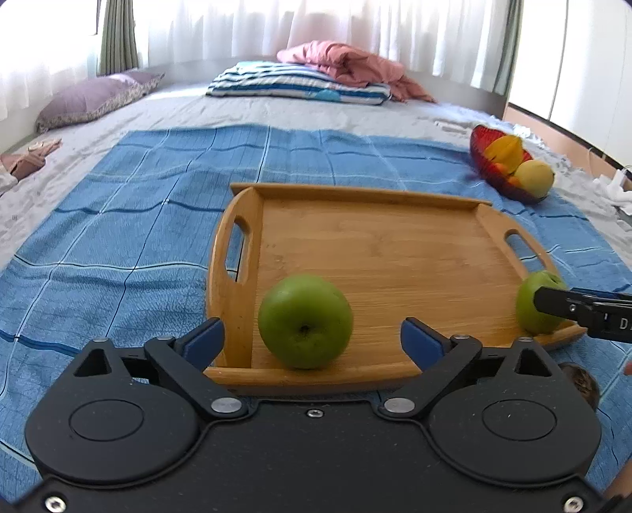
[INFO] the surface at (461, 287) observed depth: 0.267 m
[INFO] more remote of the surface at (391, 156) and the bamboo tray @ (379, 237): The surface at (391, 156)
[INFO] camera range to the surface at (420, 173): 0.484 m
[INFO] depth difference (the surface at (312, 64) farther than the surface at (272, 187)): 0.672 m
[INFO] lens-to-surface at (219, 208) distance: 0.343 m
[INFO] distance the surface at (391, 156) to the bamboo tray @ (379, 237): 0.296 m
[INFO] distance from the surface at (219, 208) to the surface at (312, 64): 0.974 m
